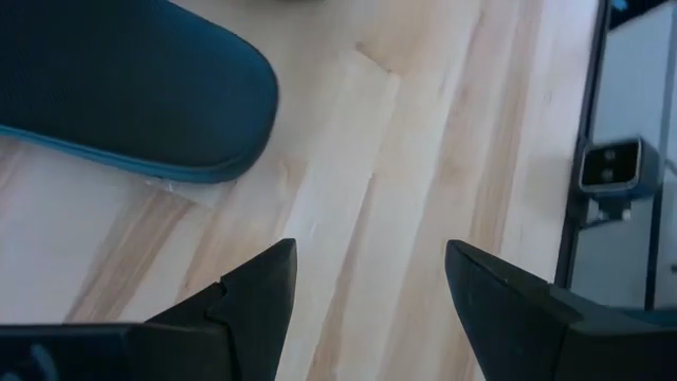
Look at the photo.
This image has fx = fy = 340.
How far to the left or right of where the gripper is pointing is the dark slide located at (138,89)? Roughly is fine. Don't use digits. eleven centimetres left
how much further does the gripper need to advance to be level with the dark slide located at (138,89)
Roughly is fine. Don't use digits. seven centimetres
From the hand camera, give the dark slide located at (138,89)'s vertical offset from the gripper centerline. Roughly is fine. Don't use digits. five centimetres up
